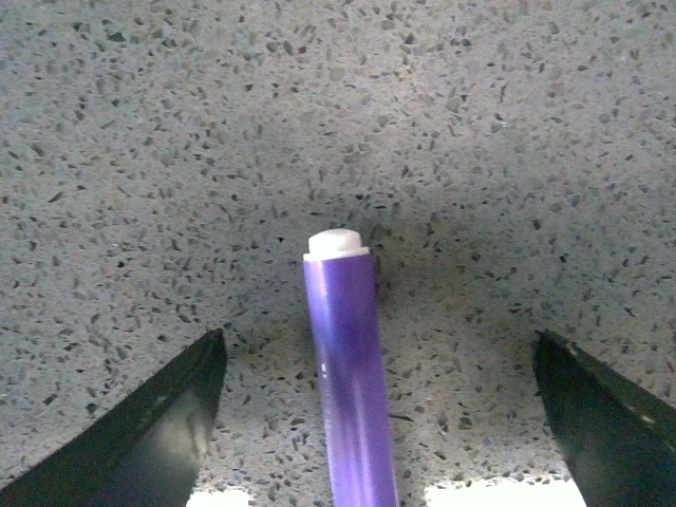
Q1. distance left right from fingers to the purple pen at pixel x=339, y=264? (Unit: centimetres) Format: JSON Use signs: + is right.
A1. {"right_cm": -0.9}

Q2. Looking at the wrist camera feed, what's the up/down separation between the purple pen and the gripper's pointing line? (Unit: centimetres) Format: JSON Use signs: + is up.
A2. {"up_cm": 2.3}

